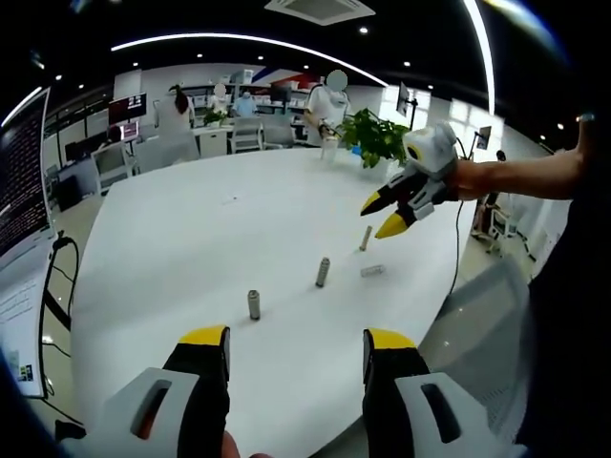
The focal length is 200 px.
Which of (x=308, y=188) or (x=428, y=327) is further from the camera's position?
(x=308, y=188)

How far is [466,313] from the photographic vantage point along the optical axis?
0.265 metres

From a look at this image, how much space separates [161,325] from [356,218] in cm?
53.1

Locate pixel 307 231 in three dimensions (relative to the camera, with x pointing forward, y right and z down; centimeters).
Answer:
(47.6, 1.8, -1.6)

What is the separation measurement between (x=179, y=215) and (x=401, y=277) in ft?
1.864

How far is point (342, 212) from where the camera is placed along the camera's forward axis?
0.579 meters

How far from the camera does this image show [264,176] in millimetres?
783

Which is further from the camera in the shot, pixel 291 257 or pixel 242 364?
pixel 291 257

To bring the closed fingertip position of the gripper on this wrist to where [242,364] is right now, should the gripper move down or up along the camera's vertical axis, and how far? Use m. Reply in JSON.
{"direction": "down", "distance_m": 0.102}

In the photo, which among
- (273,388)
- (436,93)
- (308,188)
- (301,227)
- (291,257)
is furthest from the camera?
(436,93)

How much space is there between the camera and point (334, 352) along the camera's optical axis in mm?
241

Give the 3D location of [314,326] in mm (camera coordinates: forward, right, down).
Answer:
(274, 21, 129)

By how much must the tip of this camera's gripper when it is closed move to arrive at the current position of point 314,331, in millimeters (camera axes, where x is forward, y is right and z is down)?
(152, 17, 75)

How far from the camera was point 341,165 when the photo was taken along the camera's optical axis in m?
1.063

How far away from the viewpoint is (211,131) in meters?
2.447

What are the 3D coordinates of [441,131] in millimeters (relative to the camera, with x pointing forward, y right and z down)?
(193, 189, -143)

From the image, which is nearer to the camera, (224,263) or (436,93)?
(224,263)

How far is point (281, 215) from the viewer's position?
1.728ft

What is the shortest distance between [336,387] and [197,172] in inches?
36.40

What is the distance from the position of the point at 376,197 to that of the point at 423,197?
84 millimetres

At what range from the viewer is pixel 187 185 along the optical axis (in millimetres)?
657

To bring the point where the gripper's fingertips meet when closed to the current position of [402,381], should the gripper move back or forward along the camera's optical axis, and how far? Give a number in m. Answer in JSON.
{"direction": "back", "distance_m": 0.062}

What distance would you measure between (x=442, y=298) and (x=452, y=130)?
31.8 cm

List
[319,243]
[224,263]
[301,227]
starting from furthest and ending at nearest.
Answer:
[301,227] → [319,243] → [224,263]

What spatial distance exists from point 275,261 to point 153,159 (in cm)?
111.5

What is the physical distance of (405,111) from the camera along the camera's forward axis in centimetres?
177.7

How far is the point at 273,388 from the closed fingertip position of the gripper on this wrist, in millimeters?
149
